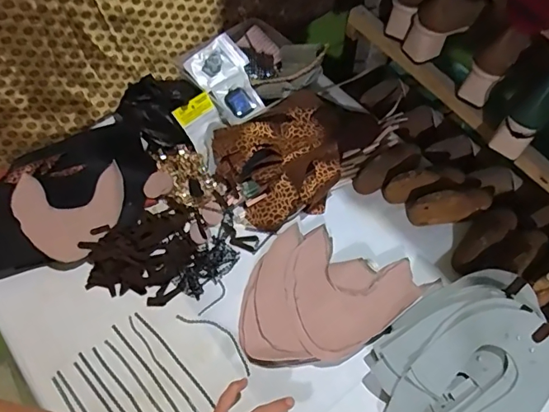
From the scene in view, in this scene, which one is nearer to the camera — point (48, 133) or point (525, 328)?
point (525, 328)

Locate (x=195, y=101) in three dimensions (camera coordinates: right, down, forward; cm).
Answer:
(-13.1, -17.3, 78.1)

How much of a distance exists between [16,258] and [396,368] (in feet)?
1.844

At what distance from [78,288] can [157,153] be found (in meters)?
0.249

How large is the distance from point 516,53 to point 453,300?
357 mm

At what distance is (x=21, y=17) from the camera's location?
732mm

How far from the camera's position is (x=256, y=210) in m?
0.735

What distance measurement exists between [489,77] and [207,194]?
459 mm

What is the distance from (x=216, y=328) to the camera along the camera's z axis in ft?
2.185

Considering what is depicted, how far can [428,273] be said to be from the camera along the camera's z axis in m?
0.717

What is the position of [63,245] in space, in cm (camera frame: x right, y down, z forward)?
(-31.9, 5.9, 70.9)

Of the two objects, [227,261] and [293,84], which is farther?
[293,84]

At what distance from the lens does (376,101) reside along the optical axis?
93.1 centimetres

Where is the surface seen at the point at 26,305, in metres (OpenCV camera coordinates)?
(-0.361, 0.145, 0.685)

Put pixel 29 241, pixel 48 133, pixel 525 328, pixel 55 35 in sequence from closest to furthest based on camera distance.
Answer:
1. pixel 525 328
2. pixel 29 241
3. pixel 55 35
4. pixel 48 133

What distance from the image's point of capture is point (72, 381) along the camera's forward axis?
0.625 m

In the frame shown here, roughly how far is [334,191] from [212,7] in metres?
0.453

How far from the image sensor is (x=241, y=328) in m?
0.663

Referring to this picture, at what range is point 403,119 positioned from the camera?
852mm

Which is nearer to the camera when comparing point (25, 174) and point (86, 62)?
point (25, 174)

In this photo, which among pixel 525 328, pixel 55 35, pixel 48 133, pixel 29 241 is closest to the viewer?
pixel 525 328

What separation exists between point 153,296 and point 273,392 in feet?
0.721

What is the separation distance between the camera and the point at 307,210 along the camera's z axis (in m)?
0.747
